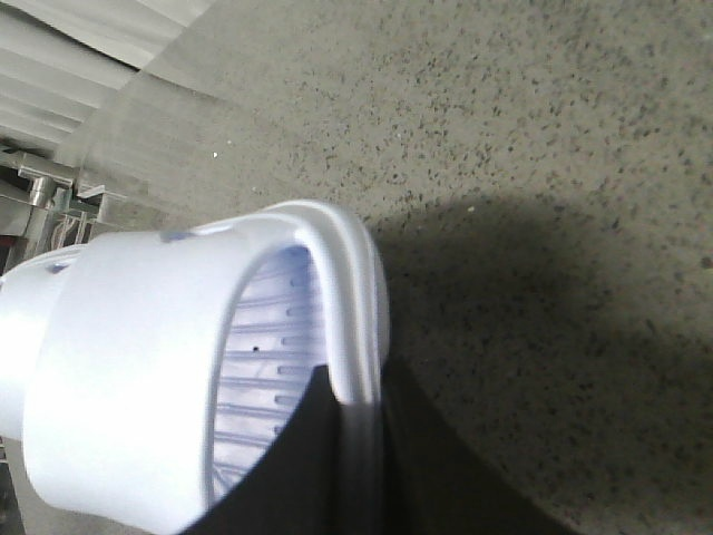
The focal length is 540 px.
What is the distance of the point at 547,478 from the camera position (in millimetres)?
161

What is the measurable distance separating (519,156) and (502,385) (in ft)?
0.27

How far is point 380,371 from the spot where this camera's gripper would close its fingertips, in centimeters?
1.5

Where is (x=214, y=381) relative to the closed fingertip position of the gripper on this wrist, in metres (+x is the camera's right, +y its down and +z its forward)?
(-0.033, -0.004, 0.003)

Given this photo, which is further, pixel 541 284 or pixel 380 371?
pixel 541 284

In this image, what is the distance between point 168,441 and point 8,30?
2.947ft

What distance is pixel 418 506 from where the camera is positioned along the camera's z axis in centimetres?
6.6

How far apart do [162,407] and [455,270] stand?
0.12m

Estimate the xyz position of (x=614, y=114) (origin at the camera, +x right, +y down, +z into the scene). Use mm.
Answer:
(81, -45, 176)

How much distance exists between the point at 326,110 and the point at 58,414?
23.7 cm

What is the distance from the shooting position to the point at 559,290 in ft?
0.57

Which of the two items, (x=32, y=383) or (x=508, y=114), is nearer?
(x=32, y=383)

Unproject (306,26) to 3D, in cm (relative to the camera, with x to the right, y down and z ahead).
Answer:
(-3.8, -16.2, 38.7)

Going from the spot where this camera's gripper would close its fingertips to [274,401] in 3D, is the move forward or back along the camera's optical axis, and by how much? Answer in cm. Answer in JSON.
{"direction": "forward", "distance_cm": 4.6}

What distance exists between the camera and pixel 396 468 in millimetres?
75

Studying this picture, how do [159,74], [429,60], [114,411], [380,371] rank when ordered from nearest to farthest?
1. [380,371]
2. [114,411]
3. [429,60]
4. [159,74]

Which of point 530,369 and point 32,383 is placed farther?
point 530,369

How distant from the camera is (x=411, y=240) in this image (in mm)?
237

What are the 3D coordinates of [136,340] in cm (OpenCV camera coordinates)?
(-5.4, 2.0, 13.3)

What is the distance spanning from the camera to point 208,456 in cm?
11.8

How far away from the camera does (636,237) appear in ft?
0.52

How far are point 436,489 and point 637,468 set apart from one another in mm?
99

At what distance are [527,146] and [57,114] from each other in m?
1.20

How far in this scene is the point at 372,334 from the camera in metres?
0.11

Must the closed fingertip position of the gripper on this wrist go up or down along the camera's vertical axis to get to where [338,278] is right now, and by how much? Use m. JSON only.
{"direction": "up", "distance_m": 0.027}

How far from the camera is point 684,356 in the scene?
0.14m

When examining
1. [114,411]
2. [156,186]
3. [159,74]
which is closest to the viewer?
[114,411]
